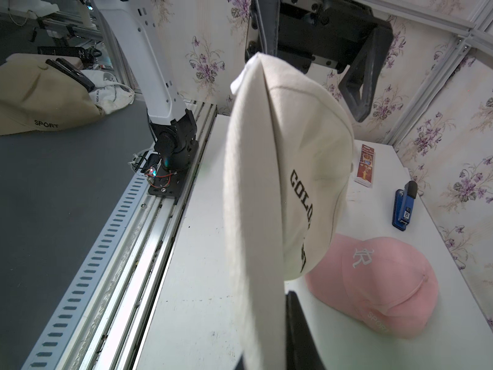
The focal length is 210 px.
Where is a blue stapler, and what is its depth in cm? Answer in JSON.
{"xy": [404, 205], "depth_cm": 58.7}
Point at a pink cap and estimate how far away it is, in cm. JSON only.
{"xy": [378, 282], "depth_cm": 38.2}
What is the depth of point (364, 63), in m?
0.207
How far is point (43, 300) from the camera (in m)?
0.336
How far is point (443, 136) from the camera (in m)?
0.686
